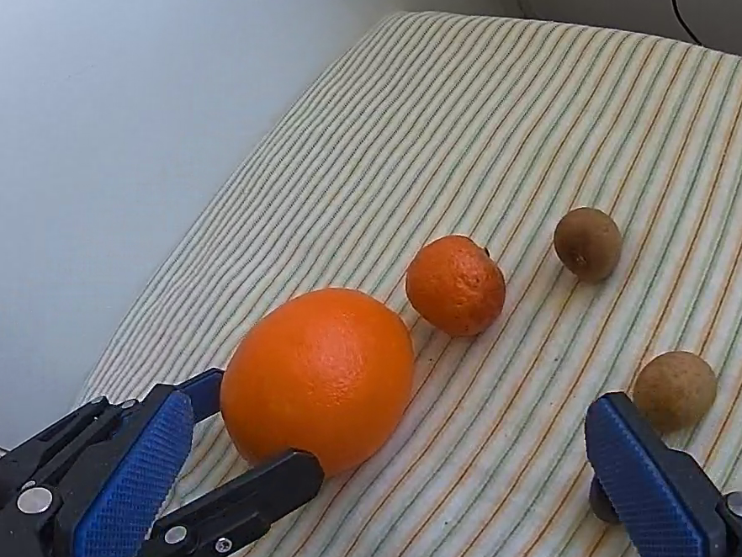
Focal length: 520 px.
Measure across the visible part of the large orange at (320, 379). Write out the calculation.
Real size: about 6.6 cm
Endpoints: (229, 361), (411, 397)
Size in pixels = sqrt((411 - 229)^2 + (397 - 361)^2) = 186 px
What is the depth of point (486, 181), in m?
0.239
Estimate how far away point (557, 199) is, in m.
0.215
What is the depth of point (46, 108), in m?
0.254
